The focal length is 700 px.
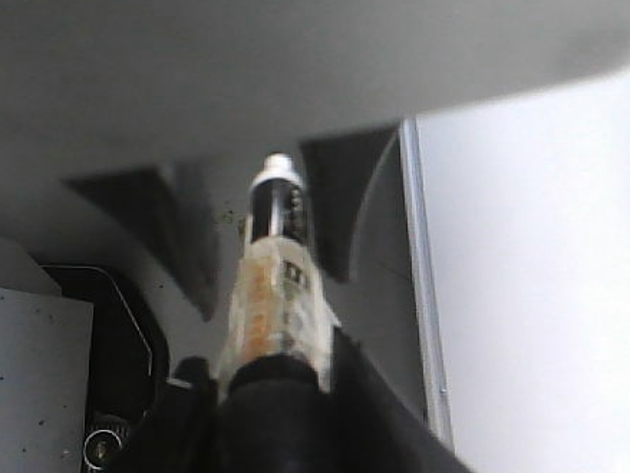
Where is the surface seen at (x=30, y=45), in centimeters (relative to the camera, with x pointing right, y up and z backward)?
(-2.7, 1.8, -6.4)

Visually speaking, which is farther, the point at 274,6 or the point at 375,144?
the point at 375,144

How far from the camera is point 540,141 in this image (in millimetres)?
437

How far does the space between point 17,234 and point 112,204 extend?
3.598ft

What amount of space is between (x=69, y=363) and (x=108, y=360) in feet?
0.382

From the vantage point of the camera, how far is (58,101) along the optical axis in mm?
73

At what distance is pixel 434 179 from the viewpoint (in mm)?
504

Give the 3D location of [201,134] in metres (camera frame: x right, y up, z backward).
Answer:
(-0.013, 0.012, -0.080)

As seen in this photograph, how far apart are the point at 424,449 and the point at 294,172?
0.379 feet

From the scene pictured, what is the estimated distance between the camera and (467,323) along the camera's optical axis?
0.464 m

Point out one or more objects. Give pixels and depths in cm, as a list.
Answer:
- marker (273, 285): 12.6 cm

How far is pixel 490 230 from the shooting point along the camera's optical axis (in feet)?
1.505

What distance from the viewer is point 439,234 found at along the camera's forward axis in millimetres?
493

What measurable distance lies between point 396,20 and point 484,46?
0.036 ft

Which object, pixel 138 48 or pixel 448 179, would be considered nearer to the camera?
pixel 138 48

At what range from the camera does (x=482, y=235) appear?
463 millimetres

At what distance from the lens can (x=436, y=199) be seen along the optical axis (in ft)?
1.637

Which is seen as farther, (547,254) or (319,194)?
(547,254)
